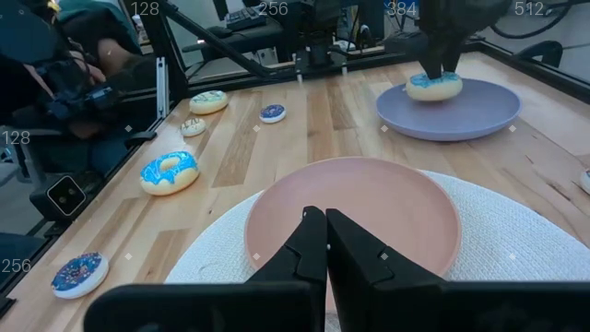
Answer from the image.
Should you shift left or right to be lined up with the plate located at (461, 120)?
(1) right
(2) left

1

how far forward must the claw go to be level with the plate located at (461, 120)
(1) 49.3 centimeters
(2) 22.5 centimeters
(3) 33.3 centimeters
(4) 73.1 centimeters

3

